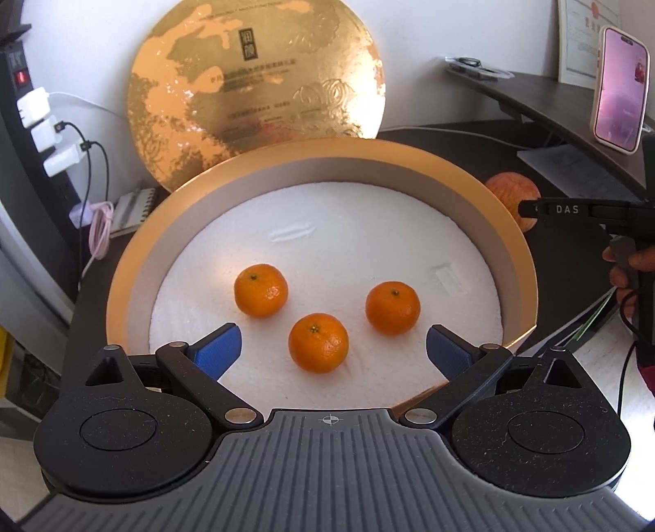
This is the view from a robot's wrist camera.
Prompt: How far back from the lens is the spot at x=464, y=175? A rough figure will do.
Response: I'd say 12 inches.

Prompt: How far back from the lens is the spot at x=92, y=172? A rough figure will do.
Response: I'd say 16 inches.

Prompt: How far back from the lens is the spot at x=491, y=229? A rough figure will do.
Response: I'd say 11 inches.

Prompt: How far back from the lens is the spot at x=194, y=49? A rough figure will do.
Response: I'd say 12 inches.

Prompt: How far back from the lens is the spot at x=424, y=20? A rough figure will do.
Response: I'd say 17 inches.

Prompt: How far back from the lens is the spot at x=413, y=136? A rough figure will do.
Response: I'd say 22 inches.

